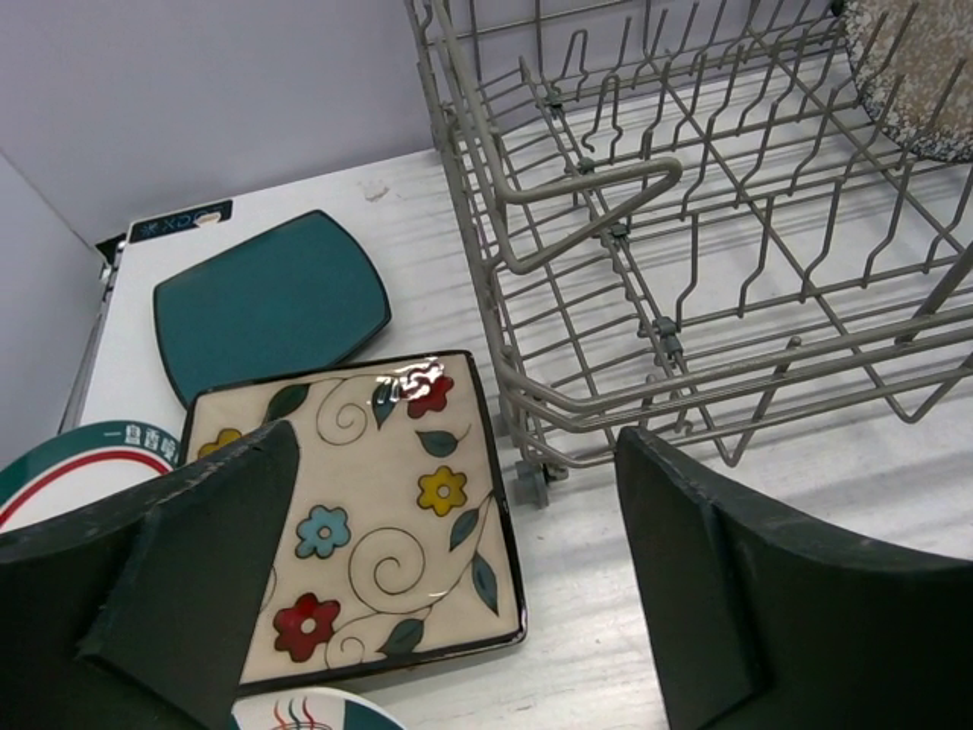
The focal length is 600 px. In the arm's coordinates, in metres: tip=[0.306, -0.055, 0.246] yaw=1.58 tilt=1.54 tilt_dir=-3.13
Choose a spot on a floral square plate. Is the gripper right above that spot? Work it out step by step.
Floral square plate: pixel (397, 574)
Going straight down, the gripper lands at: (518, 653)
Error right in the picture ≈ -0.071 m
Error up in the picture ≈ 0.043 m
Picture right, in the arm's axes = (cos(yaw), sin(yaw)) = (cos(1.58), sin(1.58)) = (-0.009, 1.000)
Picture up, in the arm's axes = (-sin(yaw), cos(yaw)) = (-1.000, -0.009)
Move = error right × picture right + error up × picture up = -0.071 × (-0.009, 1.000) + 0.043 × (-1.000, -0.009) = (-0.042, -0.071) m
New position = tip + move = (0.306, -0.055) + (-0.042, -0.071) = (0.264, -0.126) m
Distance to move = √((-0.042)² + (-0.071)²) = 0.082 m
Lined up (within 0.02 m)? 0.082 ≥ 0.02, so no
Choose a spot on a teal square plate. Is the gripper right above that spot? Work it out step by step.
Teal square plate: pixel (292, 300)
Going straight down, the gripper lands at: (518, 653)
Error right in the picture ≈ -0.179 m
Error up in the picture ≈ 0.271 m
Picture right, in the arm's axes = (cos(yaw), sin(yaw)) = (cos(1.58), sin(1.58)) = (-0.009, 1.000)
Picture up, in the arm's axes = (-sin(yaw), cos(yaw)) = (-1.000, -0.009)
Move = error right × picture right + error up × picture up = -0.179 × (-0.009, 1.000) + 0.271 × (-1.000, -0.009) = (-0.269, -0.181) m
New position = tip + move = (0.306, -0.055) + (-0.269, -0.181) = (0.037, -0.236) m
Distance to move = √((-0.269)² + (-0.181)²) = 0.324 m
Lined up (within 0.02 m)? 0.324 ≥ 0.02, so no
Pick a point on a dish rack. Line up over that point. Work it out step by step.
Dish rack: pixel (710, 259)
Going straight down, the gripper lands at: (518, 653)
Error right in the picture ≈ 0.166 m
Error up in the picture ≈ 0.286 m
Picture right, in the arm's axes = (cos(yaw), sin(yaw)) = (cos(1.58), sin(1.58)) = (-0.009, 1.000)
Picture up, in the arm's axes = (-sin(yaw), cos(yaw)) = (-1.000, -0.009)
Move = error right × picture right + error up × picture up = 0.166 × (-0.009, 1.000) + 0.286 × (-1.000, -0.009) = (-0.287, 0.163) m
New position = tip + move = (0.306, -0.055) + (-0.287, 0.163) = (0.019, 0.108) m
Distance to move = √((-0.287)² + 0.163²) = 0.330 m
Lined up before moving (within 0.02 m)? 0.330 ≥ 0.02, so no
